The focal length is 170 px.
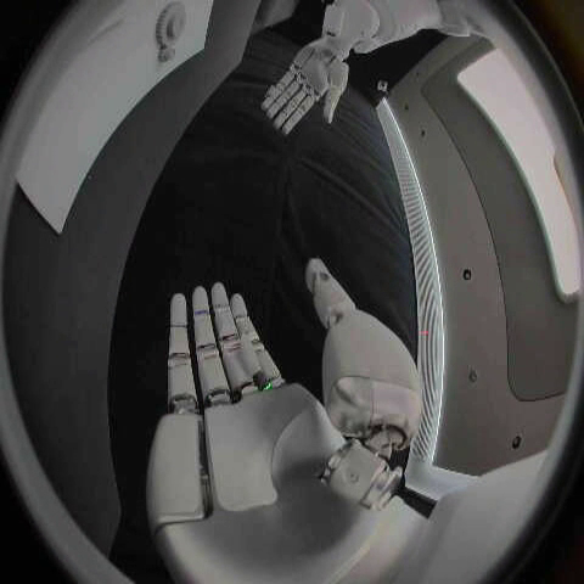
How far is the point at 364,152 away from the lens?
4.215 ft

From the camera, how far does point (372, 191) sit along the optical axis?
1.167 meters

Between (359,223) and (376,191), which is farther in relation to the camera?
(376,191)

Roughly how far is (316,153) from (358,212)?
17.06 inches

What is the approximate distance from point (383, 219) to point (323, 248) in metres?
0.762

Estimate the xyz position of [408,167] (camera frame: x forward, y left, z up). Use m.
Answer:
(1.485, -1.506, 1.235)

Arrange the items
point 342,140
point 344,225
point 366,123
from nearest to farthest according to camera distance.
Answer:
1. point 344,225
2. point 342,140
3. point 366,123

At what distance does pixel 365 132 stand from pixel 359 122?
140mm

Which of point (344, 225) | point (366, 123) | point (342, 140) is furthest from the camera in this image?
point (366, 123)

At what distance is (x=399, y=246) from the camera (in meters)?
1.163

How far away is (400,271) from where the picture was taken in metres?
1.083

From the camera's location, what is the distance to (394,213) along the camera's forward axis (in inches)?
49.50

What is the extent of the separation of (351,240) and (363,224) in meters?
0.206

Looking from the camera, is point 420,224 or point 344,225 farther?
point 420,224

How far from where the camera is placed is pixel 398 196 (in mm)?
1382

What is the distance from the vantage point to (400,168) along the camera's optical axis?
149.3cm

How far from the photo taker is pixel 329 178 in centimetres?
95.9

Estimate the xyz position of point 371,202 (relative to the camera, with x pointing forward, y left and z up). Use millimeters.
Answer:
(1115, -663, 556)

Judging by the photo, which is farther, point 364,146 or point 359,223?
point 364,146

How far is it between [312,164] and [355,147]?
0.725 metres

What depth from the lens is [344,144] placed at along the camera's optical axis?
3.827 ft

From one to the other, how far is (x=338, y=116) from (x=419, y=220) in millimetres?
1198

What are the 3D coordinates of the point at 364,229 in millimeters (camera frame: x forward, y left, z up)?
(989, -513, 328)
